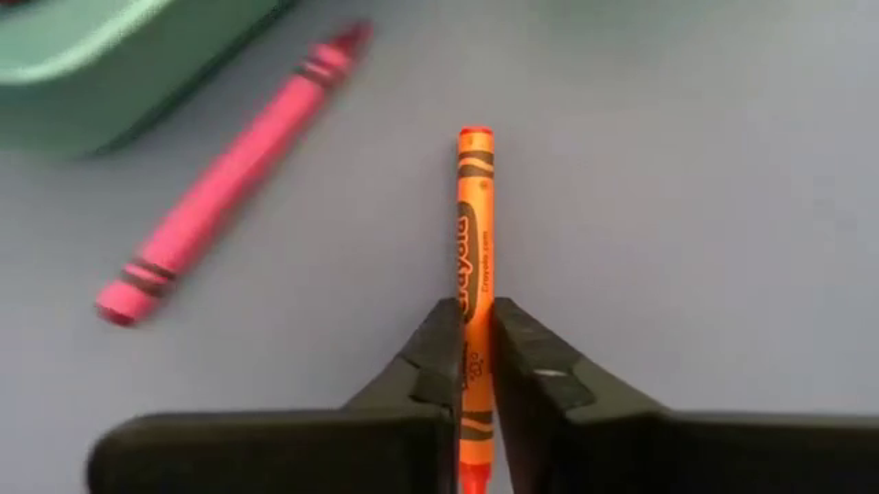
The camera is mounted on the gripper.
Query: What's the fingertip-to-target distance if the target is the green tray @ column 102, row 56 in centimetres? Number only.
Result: 9.0
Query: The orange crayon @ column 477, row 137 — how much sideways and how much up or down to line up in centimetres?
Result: 0.1 left, then 4.2 up
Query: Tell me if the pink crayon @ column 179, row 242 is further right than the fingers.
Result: no
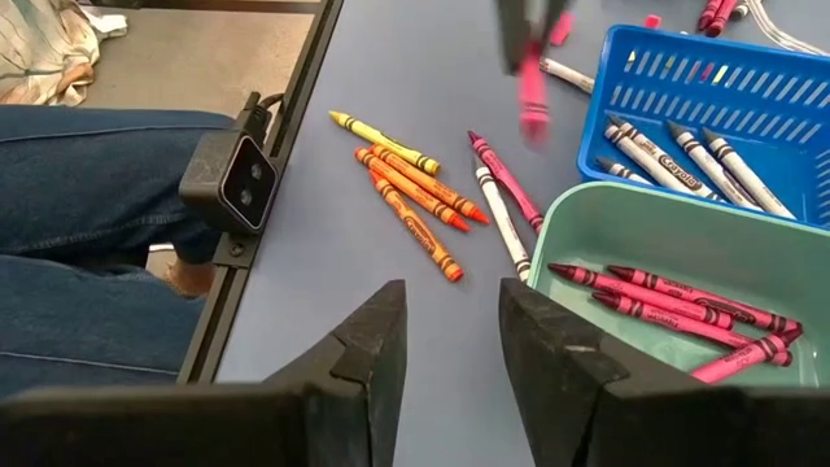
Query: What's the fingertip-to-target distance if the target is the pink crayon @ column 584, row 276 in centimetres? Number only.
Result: 14.4
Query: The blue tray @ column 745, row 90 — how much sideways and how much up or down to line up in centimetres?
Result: 18.2 right, then 4.8 up
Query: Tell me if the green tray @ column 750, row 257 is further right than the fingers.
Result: yes
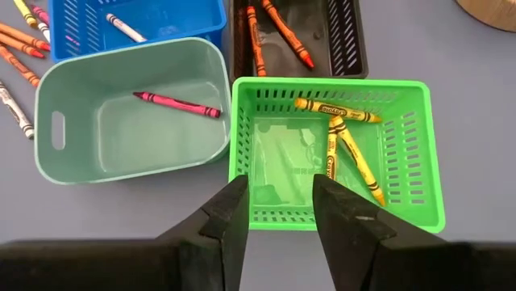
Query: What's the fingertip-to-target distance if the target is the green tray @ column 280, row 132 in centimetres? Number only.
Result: 14.7
